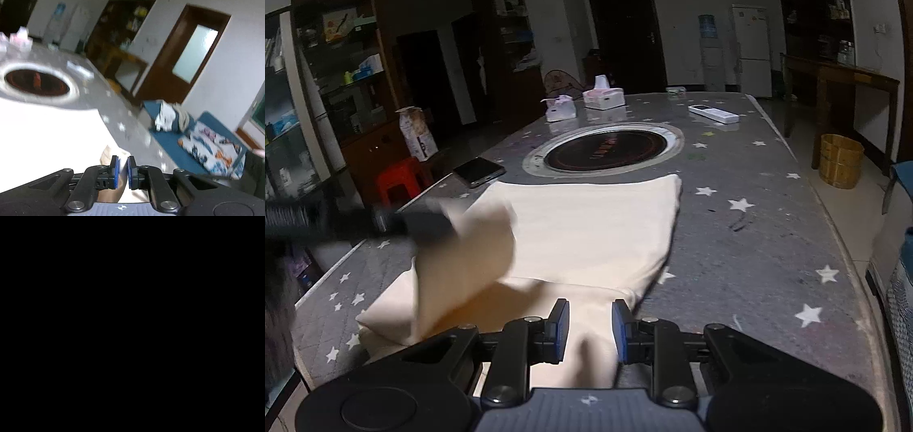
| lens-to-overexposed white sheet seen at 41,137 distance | 0.25 m |
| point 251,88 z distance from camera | 1.42 m |
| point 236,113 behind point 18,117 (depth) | 1.28 m |
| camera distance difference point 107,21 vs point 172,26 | 1.70 m |
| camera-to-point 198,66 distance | 2.22 m |
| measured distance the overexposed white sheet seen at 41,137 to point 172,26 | 2.67 m |
